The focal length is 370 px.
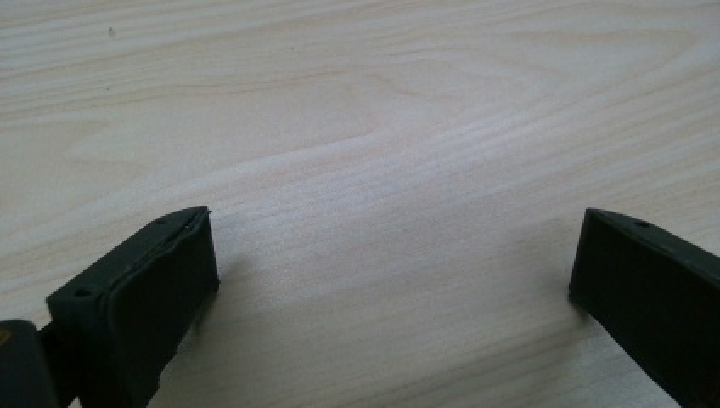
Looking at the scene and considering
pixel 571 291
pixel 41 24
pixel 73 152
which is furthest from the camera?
pixel 41 24

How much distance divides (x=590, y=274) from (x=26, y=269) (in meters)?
0.143

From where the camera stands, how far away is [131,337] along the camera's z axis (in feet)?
0.187

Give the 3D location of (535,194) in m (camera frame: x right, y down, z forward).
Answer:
(0.053, -0.003, 0.110)

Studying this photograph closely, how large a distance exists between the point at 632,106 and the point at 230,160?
136 mm

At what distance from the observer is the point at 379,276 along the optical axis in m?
0.100

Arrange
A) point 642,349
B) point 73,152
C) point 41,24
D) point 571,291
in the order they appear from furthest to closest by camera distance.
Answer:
1. point 41,24
2. point 73,152
3. point 571,291
4. point 642,349

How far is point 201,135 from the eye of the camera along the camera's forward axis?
0.394 feet

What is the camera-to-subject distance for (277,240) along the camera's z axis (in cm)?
10.4

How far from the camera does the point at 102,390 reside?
55 mm

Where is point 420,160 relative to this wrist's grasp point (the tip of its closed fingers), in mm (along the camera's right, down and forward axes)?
(9, -21, 2)

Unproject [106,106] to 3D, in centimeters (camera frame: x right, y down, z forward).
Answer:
(-8.7, -3.4, 12.6)

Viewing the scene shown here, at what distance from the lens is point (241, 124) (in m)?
0.122

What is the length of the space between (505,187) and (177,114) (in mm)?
109

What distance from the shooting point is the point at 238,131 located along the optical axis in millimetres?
121

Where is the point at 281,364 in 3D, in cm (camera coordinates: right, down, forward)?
(-1.9, 3.9, 9.0)

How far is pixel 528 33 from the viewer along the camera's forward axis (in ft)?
0.463

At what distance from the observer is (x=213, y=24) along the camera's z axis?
0.143m

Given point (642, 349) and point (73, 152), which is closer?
point (642, 349)

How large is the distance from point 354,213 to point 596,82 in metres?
0.100

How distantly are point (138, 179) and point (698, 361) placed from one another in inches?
5.45

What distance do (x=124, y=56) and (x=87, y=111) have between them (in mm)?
26

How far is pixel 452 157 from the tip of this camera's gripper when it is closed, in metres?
0.030

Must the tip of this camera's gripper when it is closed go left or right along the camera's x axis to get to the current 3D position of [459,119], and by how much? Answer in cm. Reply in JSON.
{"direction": "right", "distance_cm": 2.3}

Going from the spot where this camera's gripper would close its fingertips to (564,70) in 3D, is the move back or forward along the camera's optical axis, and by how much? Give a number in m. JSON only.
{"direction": "forward", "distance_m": 0.019}

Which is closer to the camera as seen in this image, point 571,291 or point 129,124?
point 571,291

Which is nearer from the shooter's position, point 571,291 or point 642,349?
point 642,349
